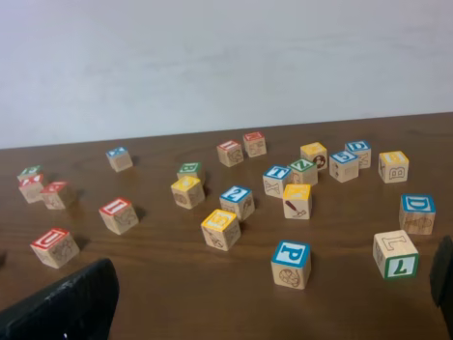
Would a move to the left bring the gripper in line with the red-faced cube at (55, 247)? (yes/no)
Yes.
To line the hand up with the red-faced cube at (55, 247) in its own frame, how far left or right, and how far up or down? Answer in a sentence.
Go 24.1 centimeters left and 14.7 centimeters down.
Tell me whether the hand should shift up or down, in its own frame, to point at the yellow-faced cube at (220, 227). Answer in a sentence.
It's down.
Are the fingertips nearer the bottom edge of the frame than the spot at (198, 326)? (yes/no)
No.
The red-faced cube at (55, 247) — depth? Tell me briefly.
Approximately 34.3 centimeters.
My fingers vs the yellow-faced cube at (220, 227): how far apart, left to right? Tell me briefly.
About 5.6 centimeters left, I think.
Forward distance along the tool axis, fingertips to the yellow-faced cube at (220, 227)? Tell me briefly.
About 20.6 centimeters along the axis.
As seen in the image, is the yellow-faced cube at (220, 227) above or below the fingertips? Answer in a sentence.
In the image, the yellow-faced cube at (220, 227) is above the fingertips.
